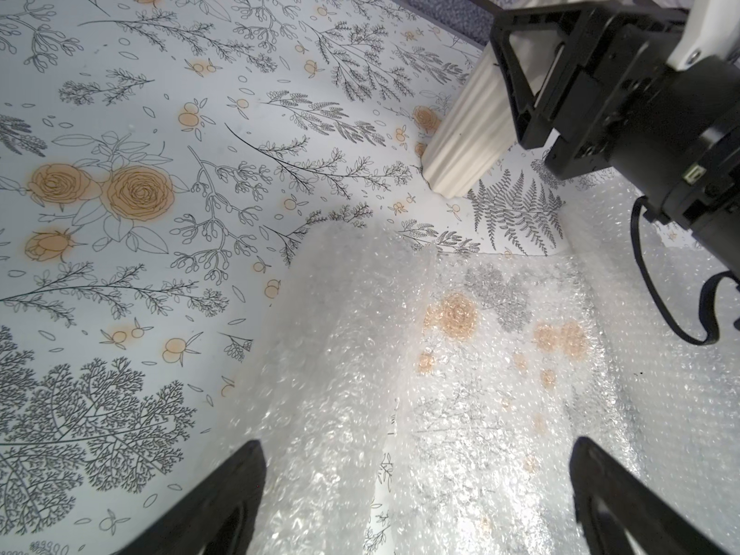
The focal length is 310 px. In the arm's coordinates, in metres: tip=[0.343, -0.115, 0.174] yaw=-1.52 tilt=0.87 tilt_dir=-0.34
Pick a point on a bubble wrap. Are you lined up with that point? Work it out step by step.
Bubble wrap: at (315, 399)
Spot straight below the gripper: (351, 423)
Gap right in the picture ~ -0.019 m
Gap up in the picture ~ 0.011 m
Picture right, in the arm's axes = (cos(yaw), sin(yaw)) = (cos(-1.52), sin(-1.52)) = (0.051, -0.999)
Picture up, in the arm's axes = (-sin(yaw), cos(yaw)) = (0.999, 0.051)
Move = gap right * picture right + gap up * picture up = -0.019 * (0.051, -0.999) + 0.011 * (0.999, 0.051) = (0.010, 0.020) m
Target = tip + move = (0.343, -0.115) + (0.010, 0.020) = (0.353, -0.095) m
Length of the move = sqrt(0.010**2 + 0.020**2) = 0.022 m
Lined up (within 0.02 m)? 0.022 >= 0.02, so no
